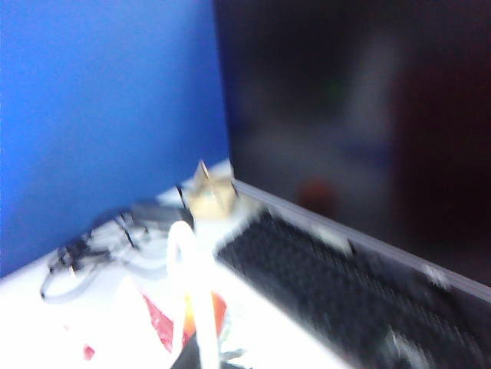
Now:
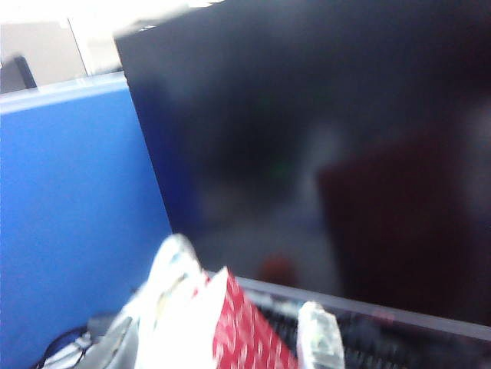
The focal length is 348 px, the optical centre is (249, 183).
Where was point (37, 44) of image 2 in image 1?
out of view
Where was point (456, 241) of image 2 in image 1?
out of view
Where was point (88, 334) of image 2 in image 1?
[129, 214]
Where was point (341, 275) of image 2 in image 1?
[395, 224]
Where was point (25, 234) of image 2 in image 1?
[74, 115]
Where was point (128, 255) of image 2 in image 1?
[168, 148]
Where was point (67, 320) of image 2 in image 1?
[110, 200]
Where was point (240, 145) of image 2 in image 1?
[325, 75]
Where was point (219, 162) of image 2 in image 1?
[295, 87]
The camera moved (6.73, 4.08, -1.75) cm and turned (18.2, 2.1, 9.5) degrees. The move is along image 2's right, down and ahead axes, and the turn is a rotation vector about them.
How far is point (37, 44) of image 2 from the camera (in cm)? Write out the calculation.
Same point in image 1: out of view, so can't triangulate
Depth by eye ≈ 272.0 cm
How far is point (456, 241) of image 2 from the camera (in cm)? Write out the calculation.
Same point in image 1: out of view, so can't triangulate
Depth by eye ≈ 31.9 cm
